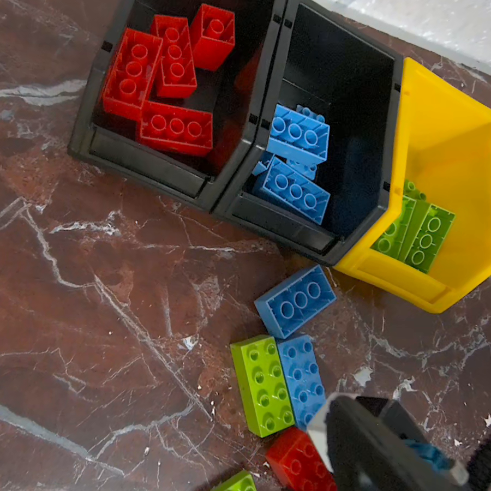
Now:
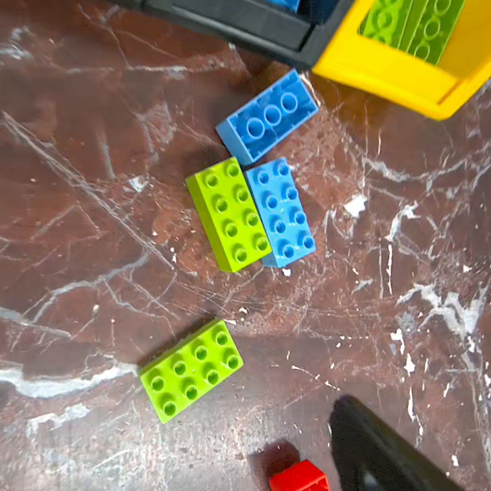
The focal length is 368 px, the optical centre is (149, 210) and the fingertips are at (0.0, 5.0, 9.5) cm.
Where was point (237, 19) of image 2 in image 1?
[278, 228]
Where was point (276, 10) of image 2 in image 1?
[309, 224]
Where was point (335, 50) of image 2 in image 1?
[352, 257]
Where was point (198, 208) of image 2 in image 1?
[237, 371]
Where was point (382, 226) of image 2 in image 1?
[384, 396]
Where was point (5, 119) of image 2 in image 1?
[95, 282]
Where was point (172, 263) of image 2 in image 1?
[211, 415]
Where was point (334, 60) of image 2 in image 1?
[351, 264]
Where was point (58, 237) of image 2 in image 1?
[123, 384]
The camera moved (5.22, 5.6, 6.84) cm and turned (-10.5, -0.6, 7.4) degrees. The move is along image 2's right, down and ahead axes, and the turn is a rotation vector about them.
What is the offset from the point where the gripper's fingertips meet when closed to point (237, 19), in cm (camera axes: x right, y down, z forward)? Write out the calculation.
Match in image 1: (278, 228)
Lens distortion: small, but non-square pixels can throw off triangulation
Estimated depth: about 23.0 cm
Right of the camera: about 5.5 cm
Down from the camera: about -11.2 cm
From the fingertips = (right, down, depth) - fingertips = (5.5, -11.2, 23.0) - (0.0, 5.0, 9.5) = (5.5, -16.2, 13.5) cm
Would closing now pinch that exact spot? no
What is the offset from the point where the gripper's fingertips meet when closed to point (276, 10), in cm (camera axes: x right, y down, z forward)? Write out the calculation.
Match in image 1: (309, 224)
Lens distortion: small, but non-square pixels can throw off triangulation
Estimated depth: about 22.7 cm
Right of the camera: about 7.9 cm
Down from the camera: about -11.6 cm
From the fingertips = (right, down, depth) - fingertips = (7.9, -11.6, 22.7) - (0.0, 5.0, 9.5) = (7.9, -16.6, 13.2) cm
Would closing now pinch that exact spot? no
